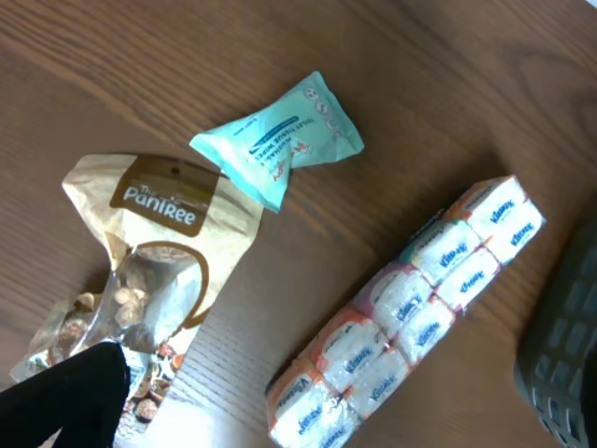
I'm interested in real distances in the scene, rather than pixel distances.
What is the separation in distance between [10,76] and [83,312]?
21.3cm

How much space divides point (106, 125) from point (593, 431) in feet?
1.241

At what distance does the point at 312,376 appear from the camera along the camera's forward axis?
0.975ft

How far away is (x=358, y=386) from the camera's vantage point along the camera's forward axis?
0.968 ft

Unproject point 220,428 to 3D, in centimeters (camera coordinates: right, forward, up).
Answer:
(-6.7, 35.4, -17.8)

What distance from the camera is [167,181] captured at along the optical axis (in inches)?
12.97

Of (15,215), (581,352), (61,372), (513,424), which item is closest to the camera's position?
(61,372)

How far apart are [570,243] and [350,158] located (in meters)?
0.242

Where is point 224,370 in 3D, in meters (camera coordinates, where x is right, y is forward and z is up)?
(-0.064, 0.356, -0.128)

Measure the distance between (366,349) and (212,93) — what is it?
254mm

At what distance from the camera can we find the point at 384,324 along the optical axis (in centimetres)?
30.3

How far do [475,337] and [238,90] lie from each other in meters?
0.323

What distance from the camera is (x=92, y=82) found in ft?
1.165

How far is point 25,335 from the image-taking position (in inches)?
13.46

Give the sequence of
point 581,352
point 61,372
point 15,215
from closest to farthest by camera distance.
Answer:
point 61,372, point 581,352, point 15,215

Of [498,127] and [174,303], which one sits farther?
[498,127]

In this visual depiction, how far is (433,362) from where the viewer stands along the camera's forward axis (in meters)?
0.375

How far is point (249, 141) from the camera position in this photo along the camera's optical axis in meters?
0.319

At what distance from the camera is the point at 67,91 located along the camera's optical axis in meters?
0.353

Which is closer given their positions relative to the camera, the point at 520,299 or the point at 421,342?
the point at 421,342

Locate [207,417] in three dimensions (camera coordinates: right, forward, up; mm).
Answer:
(-79, 353, -168)

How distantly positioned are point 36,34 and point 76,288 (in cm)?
21.8

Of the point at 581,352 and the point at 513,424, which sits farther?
the point at 513,424
